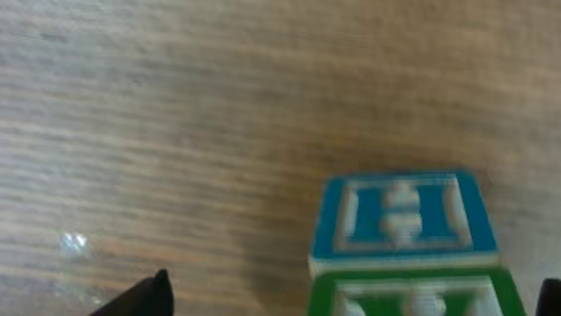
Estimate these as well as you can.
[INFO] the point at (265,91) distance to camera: 10 centimetres
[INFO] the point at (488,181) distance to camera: 10 centimetres
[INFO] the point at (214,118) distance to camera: 11 centimetres
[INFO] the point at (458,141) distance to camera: 10 centimetres
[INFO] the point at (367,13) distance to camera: 9 centimetres
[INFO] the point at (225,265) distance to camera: 12 centimetres
